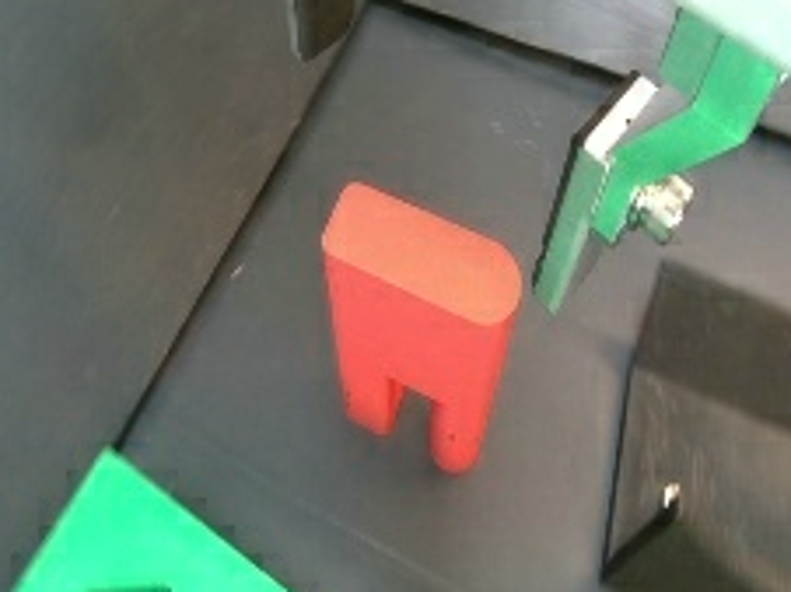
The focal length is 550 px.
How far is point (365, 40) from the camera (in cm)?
37.0
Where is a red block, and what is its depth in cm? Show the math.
Pixel: (425, 303)
Endpoints: (332, 296), (499, 367)
Size in pixels = sqrt((499 - 332)**2 + (367 - 296)**2) = 181 px
Real size ~ 5.9 cm
Depth = focal length * real size / size in pixels = 550 * 5.9 / 181 = 17.9 cm
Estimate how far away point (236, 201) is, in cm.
29.3
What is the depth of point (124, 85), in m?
0.258
